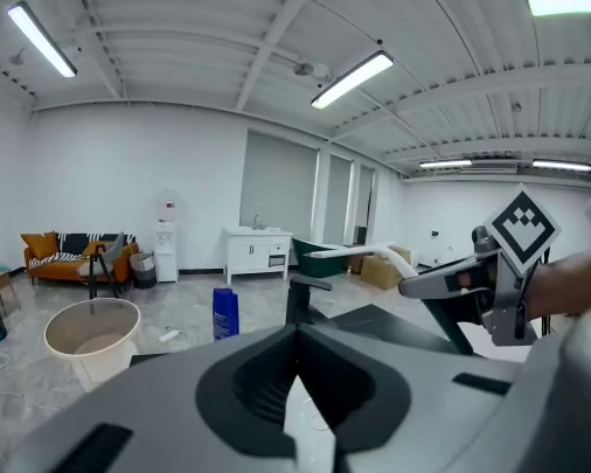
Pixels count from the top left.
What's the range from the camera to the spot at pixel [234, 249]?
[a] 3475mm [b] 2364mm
[b] 2364mm
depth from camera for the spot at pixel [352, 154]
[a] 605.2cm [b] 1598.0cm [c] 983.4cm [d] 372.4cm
[d] 372.4cm
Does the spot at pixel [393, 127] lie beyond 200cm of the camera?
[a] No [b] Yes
[b] Yes
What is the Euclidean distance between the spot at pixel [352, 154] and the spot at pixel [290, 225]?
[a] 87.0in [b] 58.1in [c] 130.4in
[a] 87.0in
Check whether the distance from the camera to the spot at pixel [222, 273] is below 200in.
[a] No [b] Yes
[b] Yes
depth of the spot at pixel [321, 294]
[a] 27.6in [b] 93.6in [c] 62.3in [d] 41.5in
[b] 93.6in
